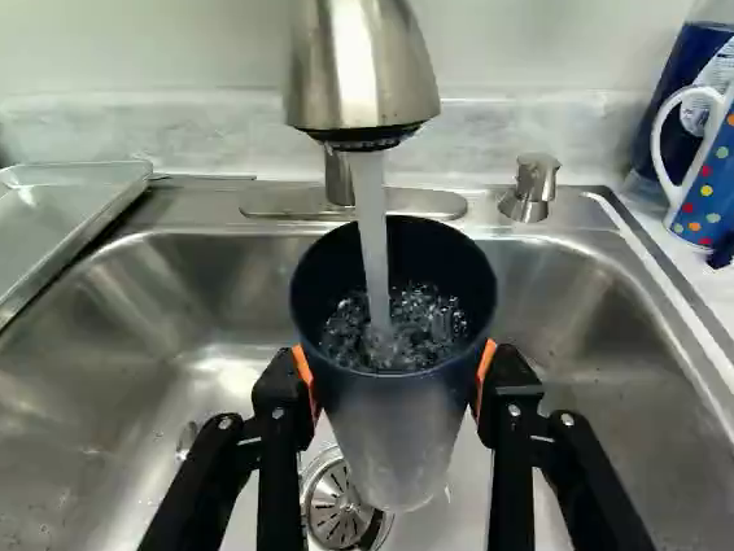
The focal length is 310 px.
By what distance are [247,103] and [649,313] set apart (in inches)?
18.32

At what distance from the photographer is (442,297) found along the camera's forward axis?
0.499 feet

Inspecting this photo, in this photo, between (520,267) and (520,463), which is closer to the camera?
(520,463)

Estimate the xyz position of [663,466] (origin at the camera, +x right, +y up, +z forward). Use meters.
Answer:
(0.226, -0.146, 0.213)

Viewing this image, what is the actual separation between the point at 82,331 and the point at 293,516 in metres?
0.36

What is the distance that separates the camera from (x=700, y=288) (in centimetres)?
24.4

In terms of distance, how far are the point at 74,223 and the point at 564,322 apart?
1.712 feet

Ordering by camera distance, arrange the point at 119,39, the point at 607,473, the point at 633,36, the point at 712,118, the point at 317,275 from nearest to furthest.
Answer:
the point at 607,473, the point at 317,275, the point at 712,118, the point at 633,36, the point at 119,39

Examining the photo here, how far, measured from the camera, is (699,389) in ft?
0.63

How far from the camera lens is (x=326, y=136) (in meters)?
0.10

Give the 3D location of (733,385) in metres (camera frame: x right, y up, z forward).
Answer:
(0.252, -0.076, 0.186)

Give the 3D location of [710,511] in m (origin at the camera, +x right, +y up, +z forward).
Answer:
(0.222, -0.154, 0.173)

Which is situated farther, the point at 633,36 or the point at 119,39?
the point at 119,39

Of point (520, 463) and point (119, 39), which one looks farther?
point (119, 39)

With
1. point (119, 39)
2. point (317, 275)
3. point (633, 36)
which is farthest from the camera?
point (119, 39)

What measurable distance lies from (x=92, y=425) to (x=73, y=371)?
6.2 cm

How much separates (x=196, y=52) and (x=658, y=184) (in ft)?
1.78

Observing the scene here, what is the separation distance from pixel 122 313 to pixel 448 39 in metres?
0.47

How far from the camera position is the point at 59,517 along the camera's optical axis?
29.8cm

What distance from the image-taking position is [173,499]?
9.8 cm

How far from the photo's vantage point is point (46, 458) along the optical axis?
0.29m

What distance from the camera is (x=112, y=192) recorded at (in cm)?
37.6

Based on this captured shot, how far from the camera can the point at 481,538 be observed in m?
0.31
